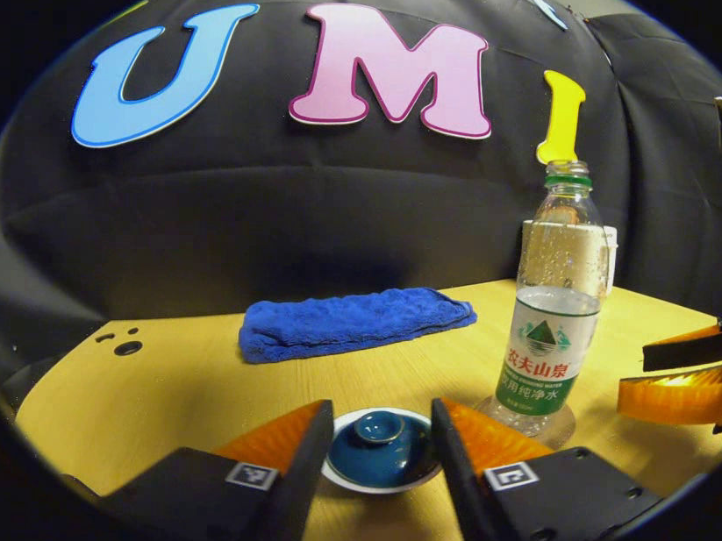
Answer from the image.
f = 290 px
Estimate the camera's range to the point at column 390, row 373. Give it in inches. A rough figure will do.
12

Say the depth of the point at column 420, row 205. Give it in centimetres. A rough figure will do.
46

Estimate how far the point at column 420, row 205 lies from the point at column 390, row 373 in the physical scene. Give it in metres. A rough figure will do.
0.31

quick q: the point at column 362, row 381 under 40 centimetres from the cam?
Yes.

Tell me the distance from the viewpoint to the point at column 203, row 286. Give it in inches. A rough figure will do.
17

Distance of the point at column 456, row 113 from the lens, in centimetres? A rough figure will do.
39

